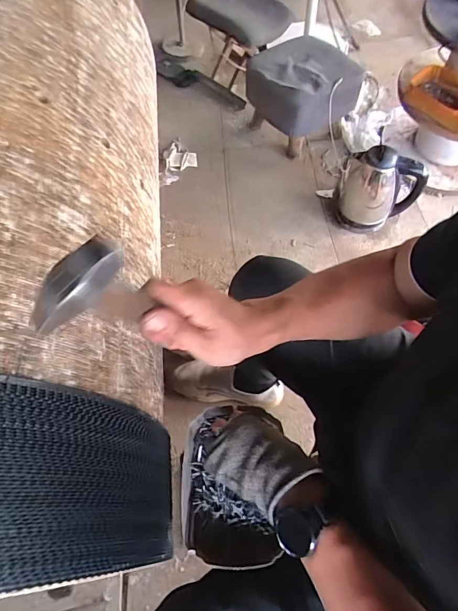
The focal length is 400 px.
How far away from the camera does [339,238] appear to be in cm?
120.8

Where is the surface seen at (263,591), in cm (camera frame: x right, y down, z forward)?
(4.2, 34.8, 48.7)

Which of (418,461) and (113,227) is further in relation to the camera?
(113,227)

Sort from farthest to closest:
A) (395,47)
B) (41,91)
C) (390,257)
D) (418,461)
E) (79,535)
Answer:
(395,47) → (41,91) → (390,257) → (79,535) → (418,461)

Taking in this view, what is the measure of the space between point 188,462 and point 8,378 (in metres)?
0.29

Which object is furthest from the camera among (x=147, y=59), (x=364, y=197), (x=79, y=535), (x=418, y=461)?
(x=364, y=197)

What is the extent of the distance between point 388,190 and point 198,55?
3.399 ft

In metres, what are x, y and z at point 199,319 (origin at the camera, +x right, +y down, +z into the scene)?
(-0.027, 0.012, 0.360)

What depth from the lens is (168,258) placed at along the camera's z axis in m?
1.18

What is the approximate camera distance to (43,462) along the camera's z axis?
0.33 m

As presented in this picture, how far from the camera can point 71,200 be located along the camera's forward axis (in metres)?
0.48

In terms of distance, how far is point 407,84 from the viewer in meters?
1.14

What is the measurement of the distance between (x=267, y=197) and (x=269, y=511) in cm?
101.6

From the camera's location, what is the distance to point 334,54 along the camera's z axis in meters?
1.24

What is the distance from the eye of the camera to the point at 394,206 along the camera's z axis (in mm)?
1173

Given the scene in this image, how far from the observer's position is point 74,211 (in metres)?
0.48

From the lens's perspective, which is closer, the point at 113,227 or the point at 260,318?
the point at 260,318

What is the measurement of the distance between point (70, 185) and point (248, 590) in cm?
54.2

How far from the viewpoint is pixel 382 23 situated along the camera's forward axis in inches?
65.29

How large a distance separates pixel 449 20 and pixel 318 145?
1.642ft

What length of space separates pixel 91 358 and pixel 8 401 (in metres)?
0.10

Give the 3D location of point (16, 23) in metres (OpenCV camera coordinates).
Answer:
(-0.291, -0.386, 0.549)

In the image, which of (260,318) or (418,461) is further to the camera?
(260,318)
